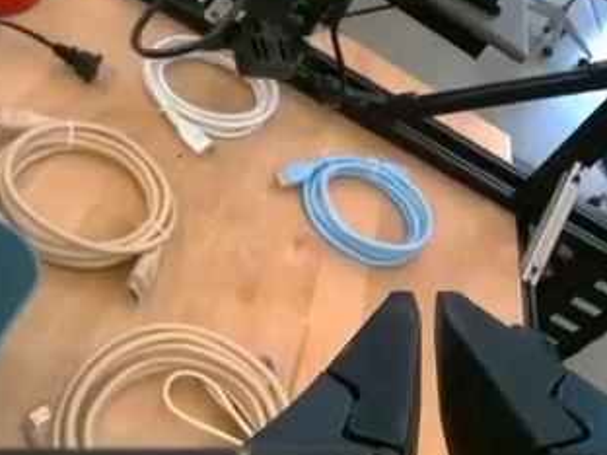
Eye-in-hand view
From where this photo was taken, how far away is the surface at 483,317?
9.2 cm

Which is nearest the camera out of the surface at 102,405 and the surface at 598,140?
The surface at 102,405

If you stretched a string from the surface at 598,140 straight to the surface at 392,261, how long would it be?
30.3 cm

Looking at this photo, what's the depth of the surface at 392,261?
60.7 cm

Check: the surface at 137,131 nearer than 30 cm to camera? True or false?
False

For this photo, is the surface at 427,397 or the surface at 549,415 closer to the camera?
The surface at 549,415

